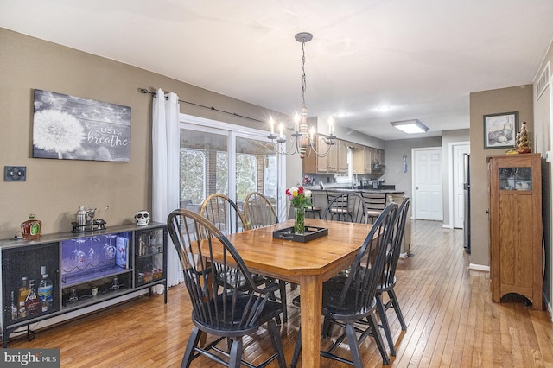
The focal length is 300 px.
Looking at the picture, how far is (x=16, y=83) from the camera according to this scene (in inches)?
93.4

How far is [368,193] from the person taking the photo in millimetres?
4848

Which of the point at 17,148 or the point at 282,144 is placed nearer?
the point at 17,148

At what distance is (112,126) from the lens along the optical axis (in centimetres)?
294

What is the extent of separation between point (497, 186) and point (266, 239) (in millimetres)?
2438

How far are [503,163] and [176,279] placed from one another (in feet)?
12.1

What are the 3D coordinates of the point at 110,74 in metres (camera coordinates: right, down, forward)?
(-1.62, -1.07, 2.92)

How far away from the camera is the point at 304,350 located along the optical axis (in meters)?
1.58

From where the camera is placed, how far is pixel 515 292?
291 centimetres

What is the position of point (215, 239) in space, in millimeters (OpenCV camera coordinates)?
(-453, 415, 2230)

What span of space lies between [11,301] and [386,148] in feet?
28.9

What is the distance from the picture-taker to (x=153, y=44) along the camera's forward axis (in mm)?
2586

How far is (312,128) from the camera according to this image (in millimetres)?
2607

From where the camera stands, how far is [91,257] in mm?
2748

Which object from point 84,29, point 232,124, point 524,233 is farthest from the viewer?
point 232,124

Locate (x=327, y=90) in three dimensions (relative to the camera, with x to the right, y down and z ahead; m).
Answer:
(0.65, -1.21, 3.87)

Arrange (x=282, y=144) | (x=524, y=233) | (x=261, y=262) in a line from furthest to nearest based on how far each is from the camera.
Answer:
(x=282, y=144)
(x=524, y=233)
(x=261, y=262)

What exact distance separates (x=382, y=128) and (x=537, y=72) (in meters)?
3.58

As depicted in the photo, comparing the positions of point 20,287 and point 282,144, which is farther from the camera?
point 282,144

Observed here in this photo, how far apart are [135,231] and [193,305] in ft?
4.74

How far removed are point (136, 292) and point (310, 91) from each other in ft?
10.2

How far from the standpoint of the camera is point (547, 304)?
2.79 meters

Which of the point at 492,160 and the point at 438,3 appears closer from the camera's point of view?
the point at 438,3
